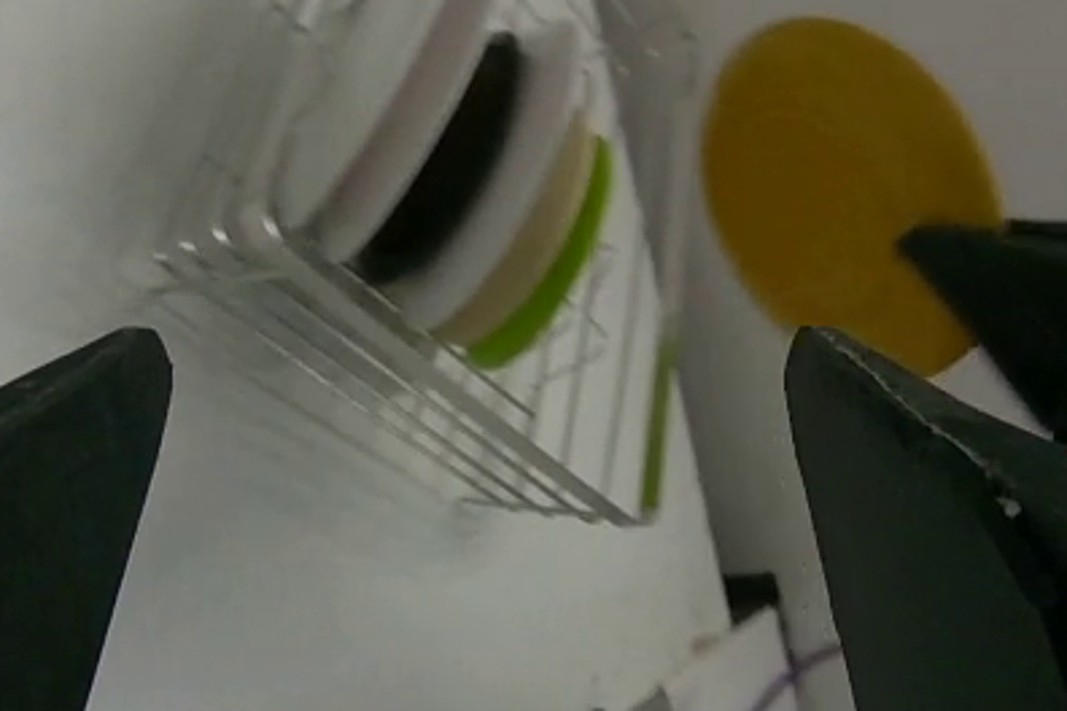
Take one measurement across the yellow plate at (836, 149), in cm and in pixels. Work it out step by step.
Physical size ≈ 9.4 cm
Edges: (705, 135), (957, 223)
Size in pixels = sqrt((957 - 705)^2 + (223 - 135)^2) = 267 px
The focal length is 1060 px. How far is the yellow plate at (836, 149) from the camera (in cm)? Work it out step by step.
Depth = focal length * physical size / size in pixels = 1060 * 9.4 / 267 = 37.3 cm
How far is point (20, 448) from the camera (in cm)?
10.6
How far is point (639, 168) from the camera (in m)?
0.913
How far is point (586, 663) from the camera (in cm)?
66.5
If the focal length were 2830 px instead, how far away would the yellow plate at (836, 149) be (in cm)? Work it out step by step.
Depth = focal length * physical size / size in pixels = 2830 * 9.4 / 267 = 99.6 cm
